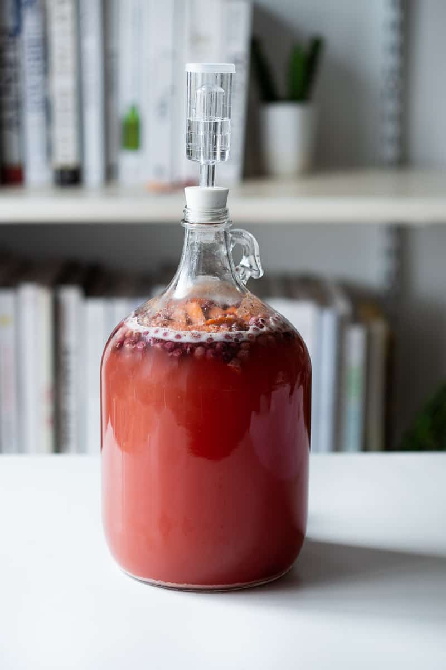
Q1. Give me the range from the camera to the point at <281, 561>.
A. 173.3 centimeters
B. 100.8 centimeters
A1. B

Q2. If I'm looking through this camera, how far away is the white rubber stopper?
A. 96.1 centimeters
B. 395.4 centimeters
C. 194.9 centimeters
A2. A

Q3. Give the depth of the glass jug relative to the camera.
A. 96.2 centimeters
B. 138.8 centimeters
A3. A

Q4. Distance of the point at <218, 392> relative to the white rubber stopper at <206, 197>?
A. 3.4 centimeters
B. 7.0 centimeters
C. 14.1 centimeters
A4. C

